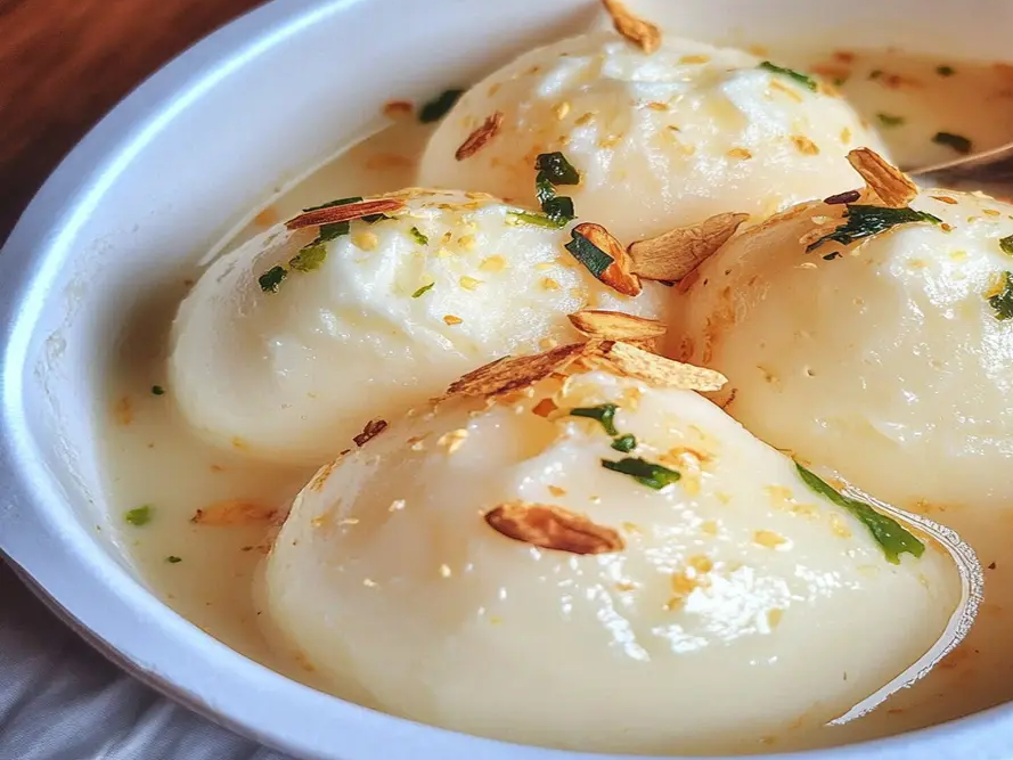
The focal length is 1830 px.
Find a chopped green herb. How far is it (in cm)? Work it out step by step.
Position in the image: (871, 223)
Edges: (807, 246), (936, 217)
Span in the image = √((936 − 807)² + (246 − 217)²) = 132 px
Physical span ≈ 1.1 cm
Distance from the camera = focal length × physical span ÷ span in the image = 1830 × 1.1 ÷ 132 = 15.3 cm
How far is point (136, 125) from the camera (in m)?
0.177
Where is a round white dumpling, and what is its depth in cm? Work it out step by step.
Position in the image: (596, 578)
Edges: (274, 550), (952, 605)
Span in the image = √((952 − 274)² + (605 − 550)²) = 680 px
Physical span ≈ 5.2 cm
Distance from the camera = focal length × physical span ÷ span in the image = 1830 × 5.2 ÷ 680 = 14.0 cm
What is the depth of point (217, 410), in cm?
16.1
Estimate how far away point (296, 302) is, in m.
0.157
